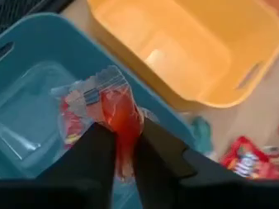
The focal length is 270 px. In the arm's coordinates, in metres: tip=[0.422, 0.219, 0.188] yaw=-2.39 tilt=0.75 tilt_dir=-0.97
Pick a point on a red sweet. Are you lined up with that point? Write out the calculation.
Red sweet: at (113, 112)
Spot straight below the gripper: (89, 163)
Error right in the picture ≈ -0.010 m, after correcting for the viewing angle (in raw pixels, the point is right of the landing spot)
Error up in the picture ≈ 0.000 m
Picture right, in the arm's axes = (cos(yaw), sin(yaw)) = (cos(-2.39), sin(-2.39)) = (-0.731, -0.683)
Picture up, in the arm's axes = (-sin(yaw), cos(yaw)) = (0.683, -0.731)
Move = error right × picture right + error up × picture up = -0.010 × (-0.731, -0.683) + 0.000 × (0.683, -0.731) = (0.007, 0.007) m
Goal = tip + move = (0.422, 0.219) + (0.007, 0.007) = (0.429, 0.226) m
Distance to move = √(0.007² + 0.007²) = 0.010 m
Lined up (within 0.02 m)? 0.010 < 0.02, so yes
